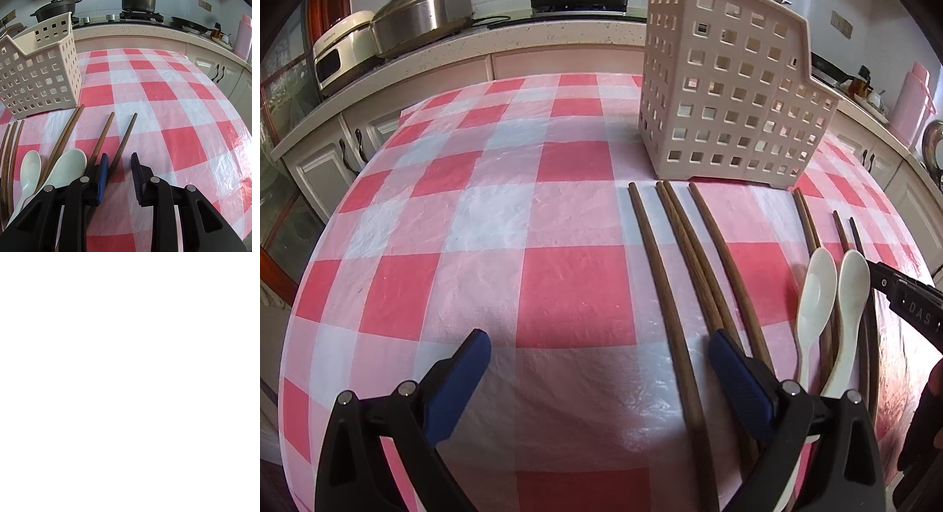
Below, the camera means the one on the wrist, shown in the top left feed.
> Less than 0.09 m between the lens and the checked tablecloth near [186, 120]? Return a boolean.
false
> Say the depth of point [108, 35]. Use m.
roughly 0.315 m
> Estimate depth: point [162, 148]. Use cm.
roughly 14.1 cm
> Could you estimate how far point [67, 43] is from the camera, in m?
roughly 0.117 m
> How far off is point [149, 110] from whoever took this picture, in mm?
roughly 179 mm
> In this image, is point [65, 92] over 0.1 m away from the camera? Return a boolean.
true
